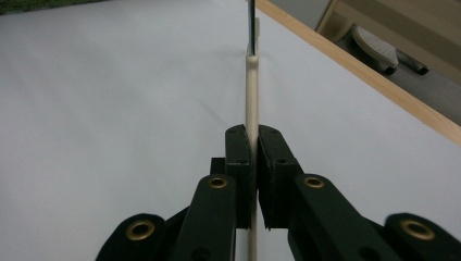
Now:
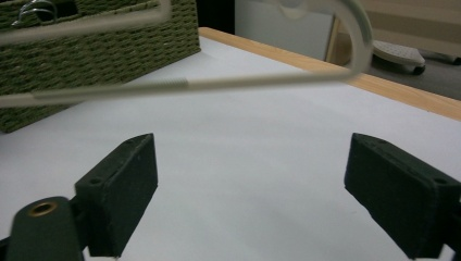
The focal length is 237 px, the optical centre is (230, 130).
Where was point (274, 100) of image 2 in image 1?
[276, 72]
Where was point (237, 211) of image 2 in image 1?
hidden
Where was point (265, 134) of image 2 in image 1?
[262, 111]
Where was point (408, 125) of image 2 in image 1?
[404, 133]
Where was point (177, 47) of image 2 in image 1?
out of view
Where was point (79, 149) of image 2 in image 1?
[18, 79]
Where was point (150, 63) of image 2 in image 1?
out of view
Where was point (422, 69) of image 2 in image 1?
[393, 70]
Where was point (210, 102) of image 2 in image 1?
[202, 56]
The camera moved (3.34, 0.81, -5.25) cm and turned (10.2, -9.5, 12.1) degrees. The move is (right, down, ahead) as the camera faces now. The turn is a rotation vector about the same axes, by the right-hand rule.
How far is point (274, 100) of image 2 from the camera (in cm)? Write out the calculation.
In image 1: (276, 72)
Lens distortion: small
With the camera's turn undone = (276, 72) rotated by (-10.2, 9.5, -12.1) degrees = (307, 101)
Shift in x = 307 - 274 = 33 px
Pixels from centre = 307 - 230 = 77 px
Depth = (focal length * move right - pixels from centre * move ahead) / shift = (237 * 3.34 - 77 * (-5.25)) / 33 = (791.58 - (-404.25)) / 33 = 1195.83 / 33 = 36.2 cm
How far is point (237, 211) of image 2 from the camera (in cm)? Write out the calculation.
In image 1: hidden, so can't triangulate
Estimated depth ≈ 23.1 cm
